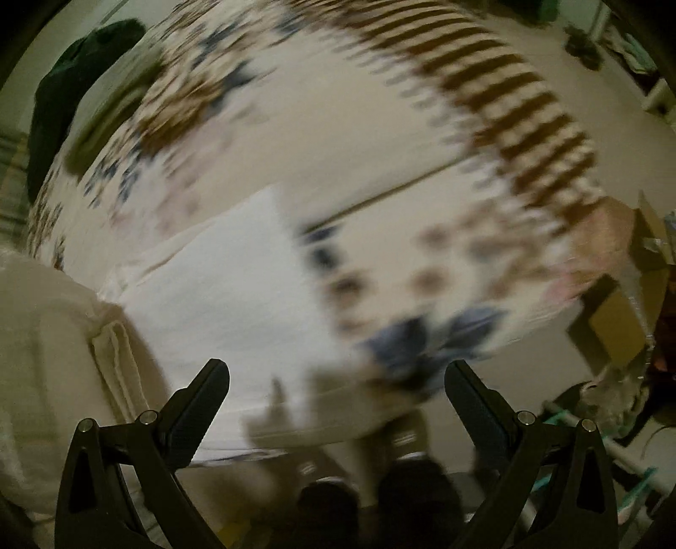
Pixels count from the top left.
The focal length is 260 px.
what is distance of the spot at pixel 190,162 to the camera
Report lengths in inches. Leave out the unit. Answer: 9.8
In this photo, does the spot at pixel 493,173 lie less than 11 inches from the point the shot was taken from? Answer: Yes
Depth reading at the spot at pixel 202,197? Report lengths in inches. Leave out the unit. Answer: 9.6
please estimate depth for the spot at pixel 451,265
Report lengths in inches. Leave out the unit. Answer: 7.9
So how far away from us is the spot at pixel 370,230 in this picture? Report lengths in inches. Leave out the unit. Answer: 8.5
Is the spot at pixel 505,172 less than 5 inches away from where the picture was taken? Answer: No
